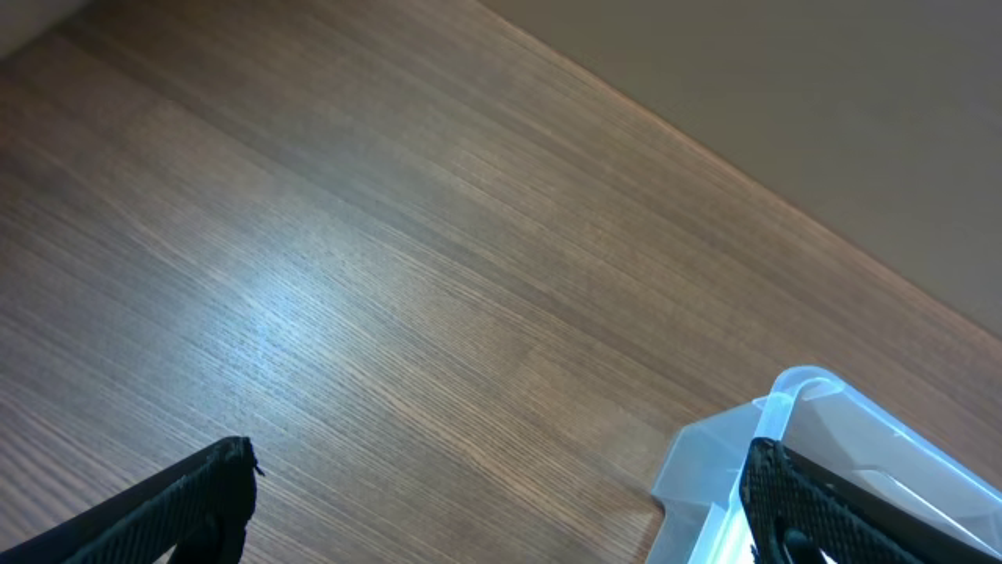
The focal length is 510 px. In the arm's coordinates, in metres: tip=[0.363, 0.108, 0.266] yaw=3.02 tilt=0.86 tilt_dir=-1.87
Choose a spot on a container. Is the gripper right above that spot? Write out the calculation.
Container: at (811, 414)
Spot straight below the gripper: (418, 480)
Offset right in the image ≈ 0.228 m
Offset up in the image ≈ 0.039 m
Image right, in the arm's axes = (cos(yaw), sin(yaw)) = (cos(3.02), sin(3.02)) = (-0.993, 0.121)
Image up, in the arm's axes = (-sin(yaw), cos(yaw)) = (-0.121, -0.993)
Move = offset right * image right + offset up * image up = 0.228 * (-0.993, 0.121) + 0.039 * (-0.121, -0.993) = (-0.231, -0.011) m
New position = tip + move = (0.363, 0.108) + (-0.231, -0.011) = (0.132, 0.097) m
Distance to move = sqrt((-0.231)^2 + (-0.011)^2) = 0.231 m
Lined up (within 0.02 m)? 0.231 >= 0.02, so no
